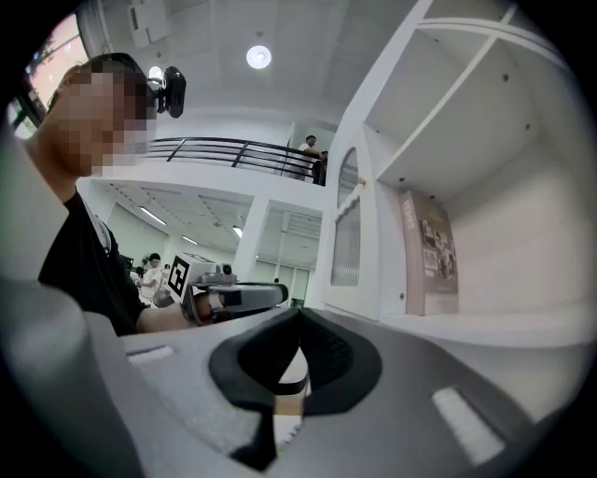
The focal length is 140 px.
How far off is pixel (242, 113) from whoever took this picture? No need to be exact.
Pixel (242, 113) appears at a camera distance of 288 cm.
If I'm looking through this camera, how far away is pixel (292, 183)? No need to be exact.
The picture puts pixel (292, 183) at a depth of 201 cm.
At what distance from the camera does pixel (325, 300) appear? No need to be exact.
Pixel (325, 300) lies at roughly 46 cm from the camera.
